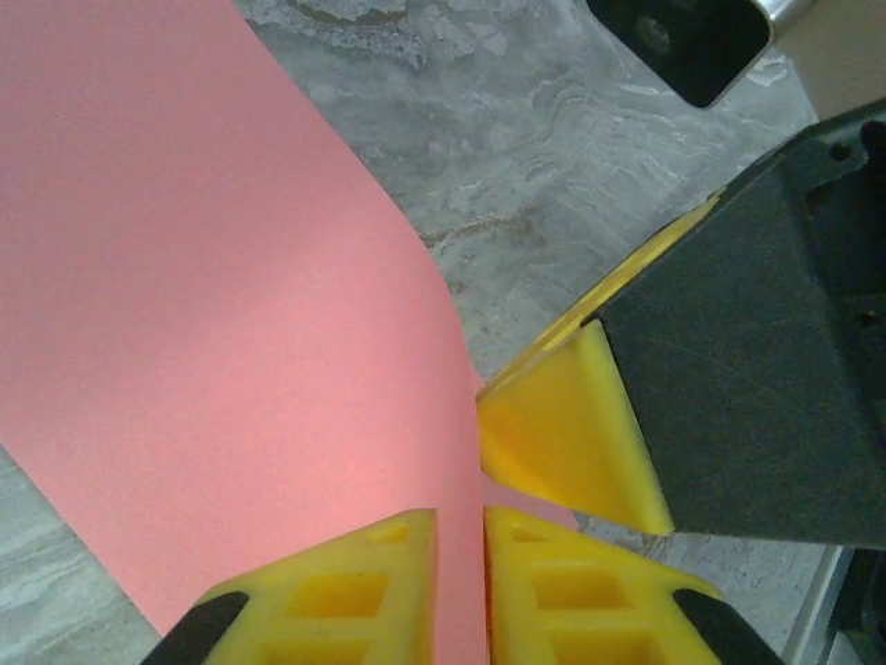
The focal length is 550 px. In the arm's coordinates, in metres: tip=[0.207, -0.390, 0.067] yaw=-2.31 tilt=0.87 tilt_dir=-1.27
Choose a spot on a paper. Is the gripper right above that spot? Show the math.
Paper: pixel (236, 366)
Going straight down, the gripper lands at: (357, 522)
Offset right in the image ≈ -0.032 m
Offset up in the image ≈ 0.035 m
Image right, in the arm's axes = (cos(yaw), sin(yaw)) = (cos(-2.31), sin(-2.31)) = (-0.674, -0.739)
Image up, in the arm's axes = (-sin(yaw), cos(yaw)) = (0.739, -0.674)
Move = offset right · image right + offset up · image up = -0.032 · (-0.674, -0.739) + 0.035 · (0.739, -0.674) = (0.047, 0.000) m
New position = tip + move = (0.207, -0.390) + (0.047, 0.000) = (0.254, -0.390) m
Length of the move = √(0.047² + 0.000²) = 0.047 m
Lined up (within 0.02 m)? 0.047 ≥ 0.02, so no
